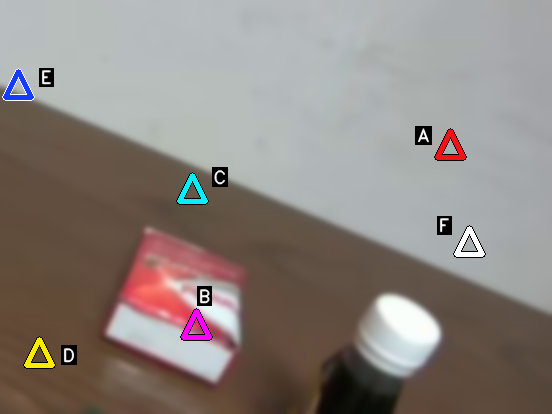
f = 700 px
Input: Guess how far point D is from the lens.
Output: 33.9 cm.
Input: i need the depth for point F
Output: 63.7 cm.
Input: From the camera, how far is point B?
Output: 36.5 cm.
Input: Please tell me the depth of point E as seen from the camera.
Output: 58.2 cm.
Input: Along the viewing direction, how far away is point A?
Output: 59.8 cm.
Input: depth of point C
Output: 57.9 cm.
